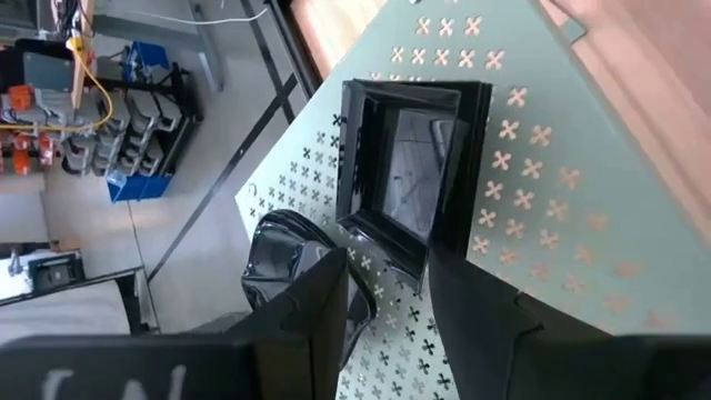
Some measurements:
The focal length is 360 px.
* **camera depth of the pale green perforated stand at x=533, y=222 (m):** 0.12
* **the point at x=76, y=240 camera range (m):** 4.99
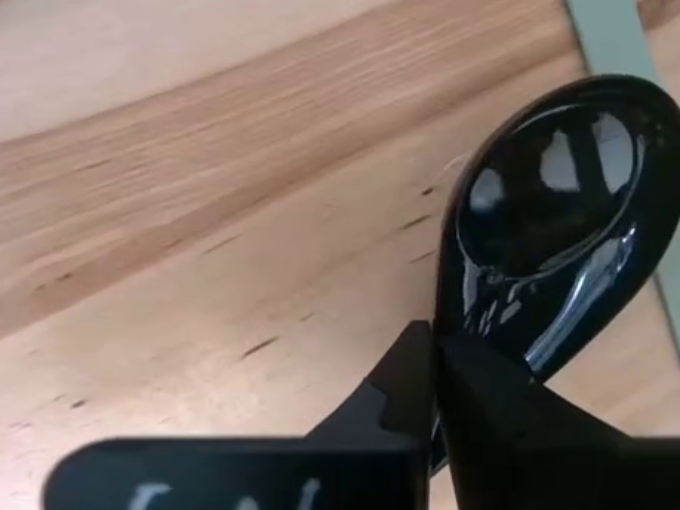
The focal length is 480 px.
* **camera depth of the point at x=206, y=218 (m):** 0.10
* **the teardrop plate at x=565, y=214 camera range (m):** 0.09
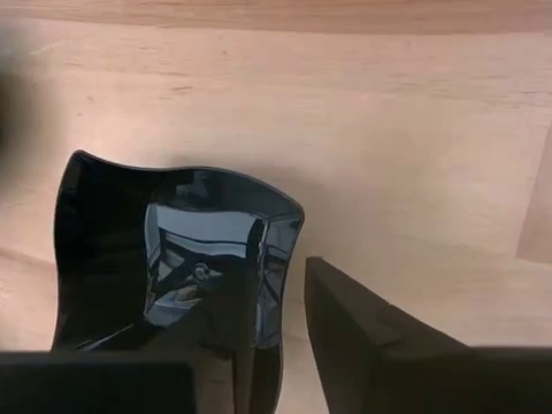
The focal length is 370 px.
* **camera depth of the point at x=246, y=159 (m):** 0.14
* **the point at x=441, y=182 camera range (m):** 0.12
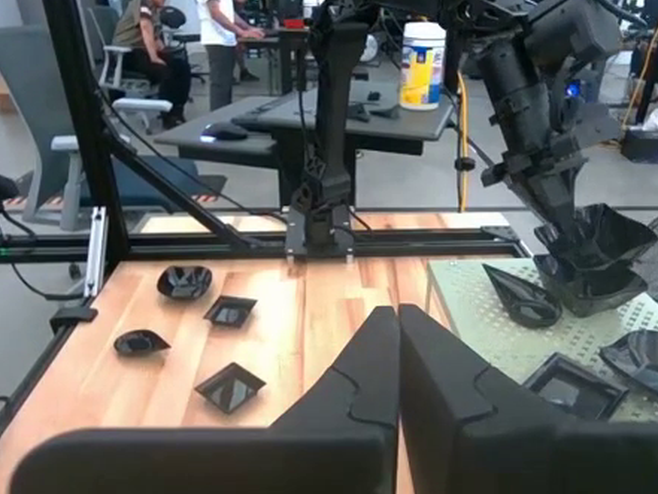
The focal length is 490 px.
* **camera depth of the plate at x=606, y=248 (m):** 0.49
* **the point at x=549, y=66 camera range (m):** 0.45
